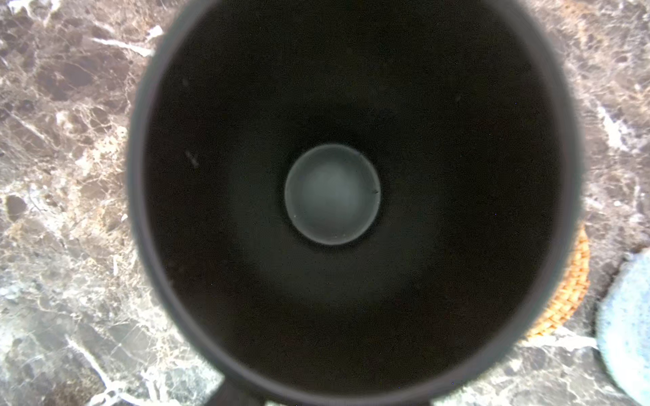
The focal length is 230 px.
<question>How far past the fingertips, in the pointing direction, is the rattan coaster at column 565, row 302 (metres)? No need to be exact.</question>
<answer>0.04 metres</answer>
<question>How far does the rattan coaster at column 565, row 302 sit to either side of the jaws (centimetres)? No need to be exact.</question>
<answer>right 15 centimetres</answer>
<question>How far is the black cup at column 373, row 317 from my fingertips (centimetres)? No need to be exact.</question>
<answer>4 centimetres</answer>
